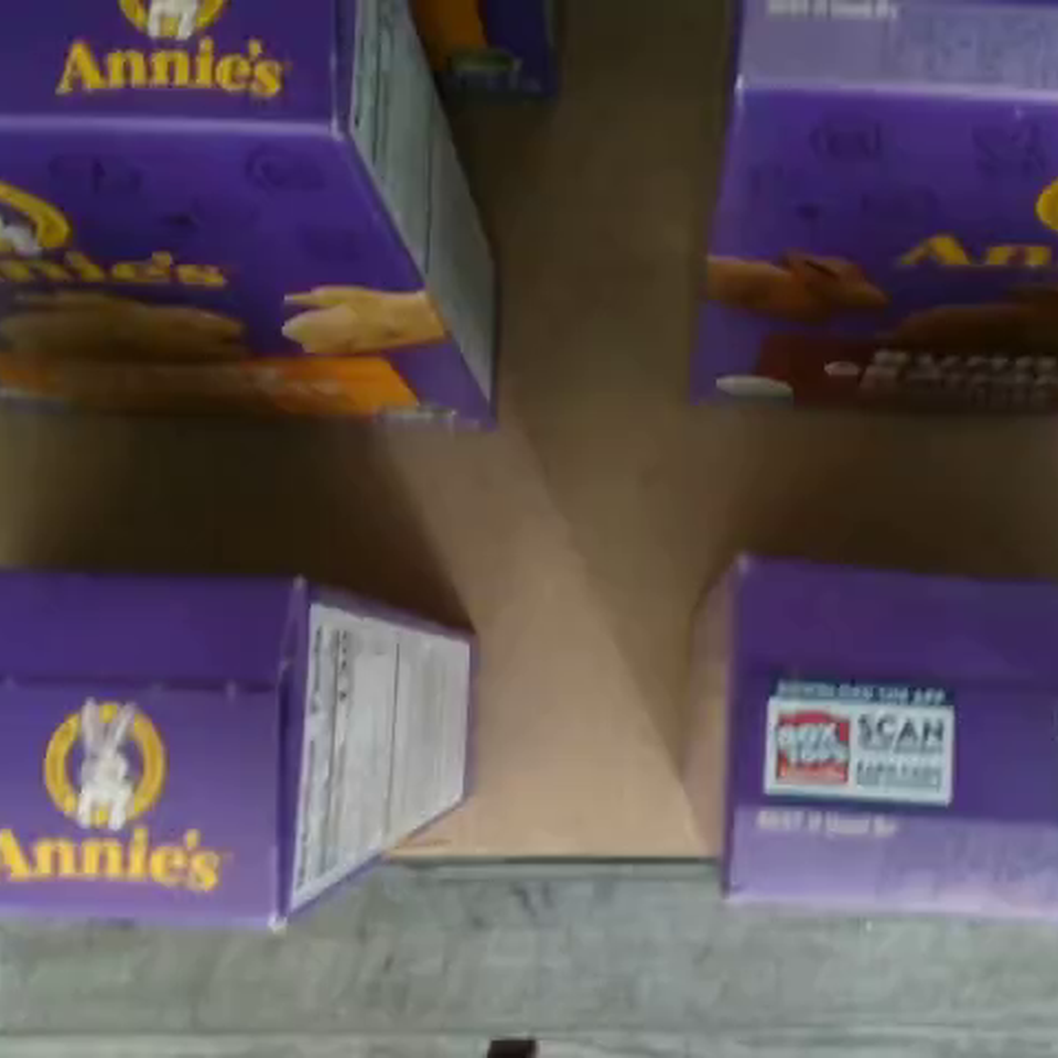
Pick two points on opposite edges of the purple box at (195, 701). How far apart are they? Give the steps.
True span ≈ 4.5 cm
Edge pixels: (188, 921), (199, 580)
Apparent span = √((199 − 188)² + (921 − 580)²) = 341 px
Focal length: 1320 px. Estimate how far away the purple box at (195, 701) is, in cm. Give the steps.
Distance = focal length × true span ÷ apparent span = 1320 × 4.5 ÷ 341 = 17.4 cm
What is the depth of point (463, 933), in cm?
43.8
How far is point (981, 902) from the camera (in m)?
0.177
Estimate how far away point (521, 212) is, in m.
0.389
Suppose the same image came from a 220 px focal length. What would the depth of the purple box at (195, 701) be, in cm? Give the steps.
Distance = focal length × true span ÷ apparent span = 220 × 4.5 ÷ 341 = 2.9 cm
